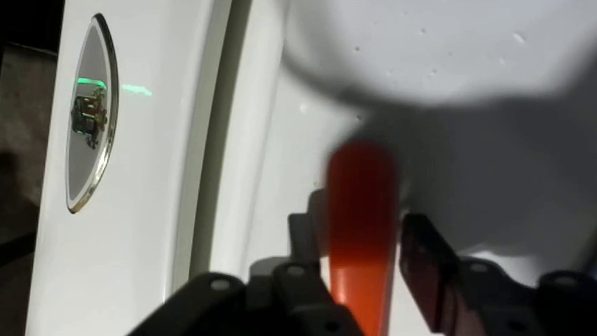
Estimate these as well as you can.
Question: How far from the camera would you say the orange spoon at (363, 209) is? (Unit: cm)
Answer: 16.0

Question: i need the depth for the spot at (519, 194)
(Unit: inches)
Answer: 6.9

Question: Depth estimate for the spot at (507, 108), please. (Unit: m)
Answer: 0.174

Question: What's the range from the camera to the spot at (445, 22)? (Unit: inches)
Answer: 6.8

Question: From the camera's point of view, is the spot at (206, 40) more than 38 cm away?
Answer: No.

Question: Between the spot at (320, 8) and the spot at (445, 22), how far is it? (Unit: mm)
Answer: 42

